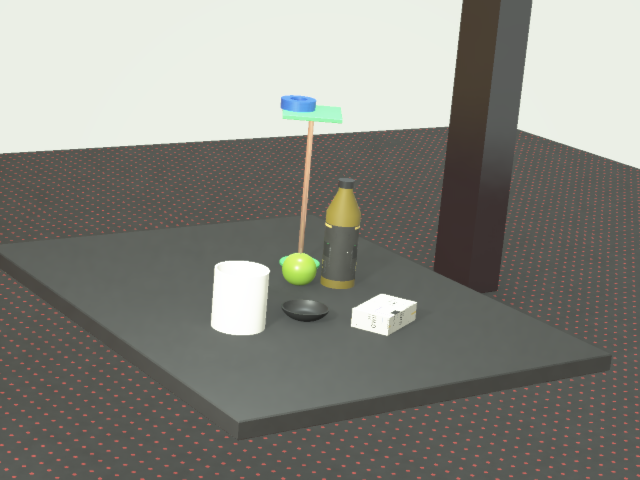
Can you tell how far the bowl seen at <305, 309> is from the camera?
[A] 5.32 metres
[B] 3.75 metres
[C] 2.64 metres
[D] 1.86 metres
C

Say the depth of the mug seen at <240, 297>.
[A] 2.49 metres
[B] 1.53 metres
A

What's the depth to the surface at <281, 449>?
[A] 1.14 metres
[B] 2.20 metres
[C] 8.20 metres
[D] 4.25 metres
D

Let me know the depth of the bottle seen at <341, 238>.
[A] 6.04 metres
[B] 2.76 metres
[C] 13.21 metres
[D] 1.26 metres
B

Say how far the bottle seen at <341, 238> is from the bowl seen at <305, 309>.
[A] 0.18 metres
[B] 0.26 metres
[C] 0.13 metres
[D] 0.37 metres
A

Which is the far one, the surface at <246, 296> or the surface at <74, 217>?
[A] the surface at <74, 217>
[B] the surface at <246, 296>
A

